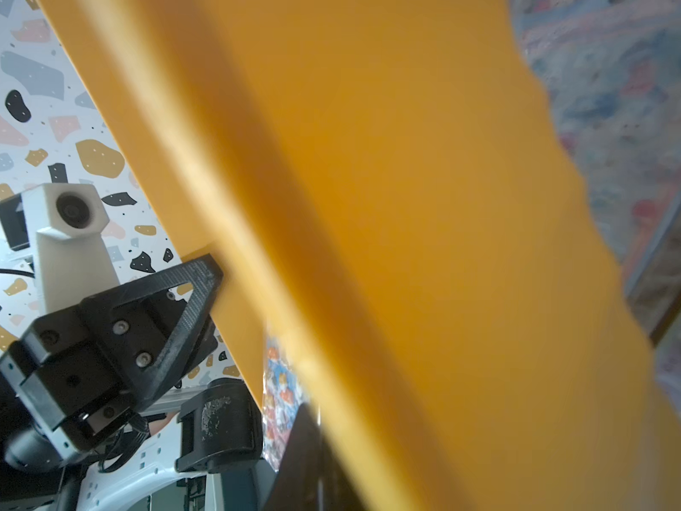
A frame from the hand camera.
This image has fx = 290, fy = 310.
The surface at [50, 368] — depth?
13.1cm
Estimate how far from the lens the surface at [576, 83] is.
14.1cm
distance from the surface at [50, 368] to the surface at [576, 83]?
28.2cm
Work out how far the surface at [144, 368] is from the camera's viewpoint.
14.5cm
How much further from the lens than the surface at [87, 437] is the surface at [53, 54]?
25.5cm
